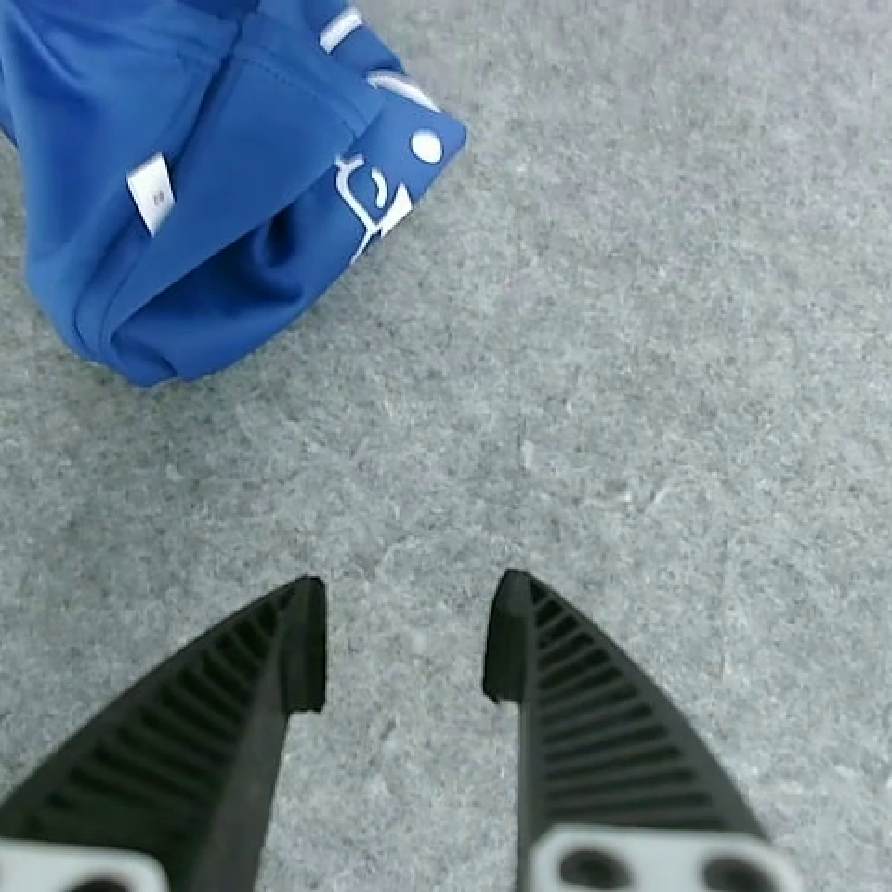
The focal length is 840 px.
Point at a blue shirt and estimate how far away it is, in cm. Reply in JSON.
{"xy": [192, 168], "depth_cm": 24.5}
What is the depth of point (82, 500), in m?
0.265
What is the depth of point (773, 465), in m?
0.304
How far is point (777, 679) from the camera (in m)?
0.287
